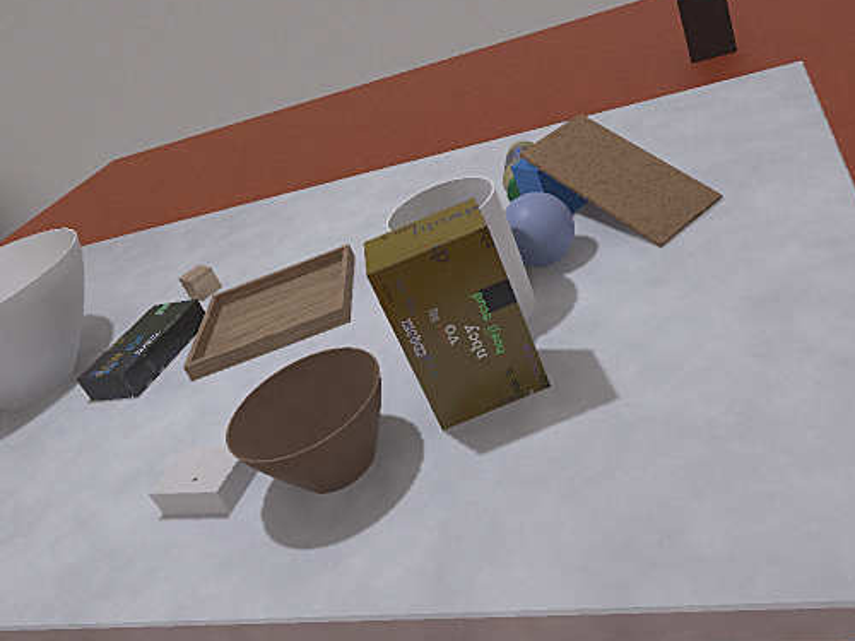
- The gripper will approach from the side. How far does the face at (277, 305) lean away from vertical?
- 90°
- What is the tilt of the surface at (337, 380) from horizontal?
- 65°
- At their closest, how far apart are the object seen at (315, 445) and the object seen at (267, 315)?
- 14.8 cm
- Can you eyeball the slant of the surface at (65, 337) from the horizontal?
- 55°
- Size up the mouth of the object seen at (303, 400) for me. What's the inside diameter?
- 11.1 cm
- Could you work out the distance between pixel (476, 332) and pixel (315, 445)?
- 12.6 cm
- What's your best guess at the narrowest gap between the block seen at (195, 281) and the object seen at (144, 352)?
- 4.3 cm
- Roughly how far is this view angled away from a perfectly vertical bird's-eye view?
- 61°
